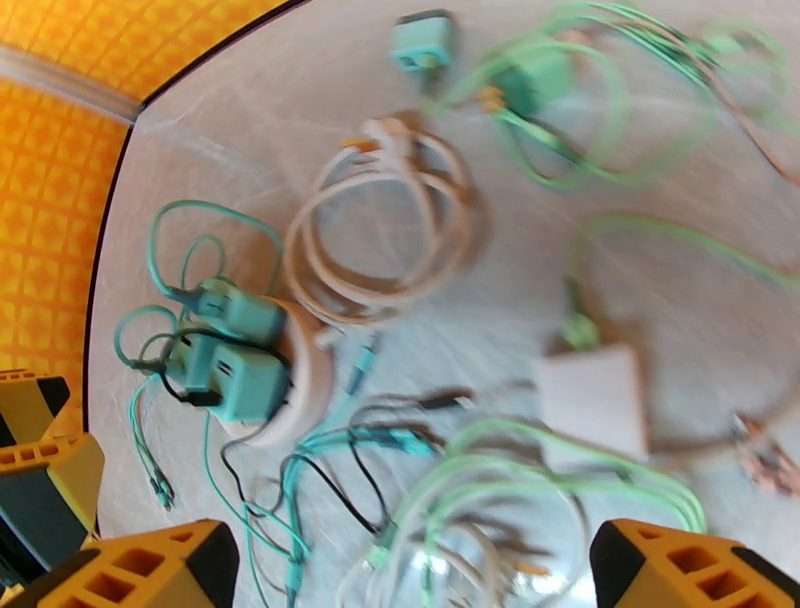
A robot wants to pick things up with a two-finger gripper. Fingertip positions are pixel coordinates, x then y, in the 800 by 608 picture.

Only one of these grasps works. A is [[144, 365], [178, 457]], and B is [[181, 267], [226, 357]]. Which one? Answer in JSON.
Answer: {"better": "B", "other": "slips"}

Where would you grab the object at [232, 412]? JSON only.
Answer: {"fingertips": [[186, 405], [241, 285]]}

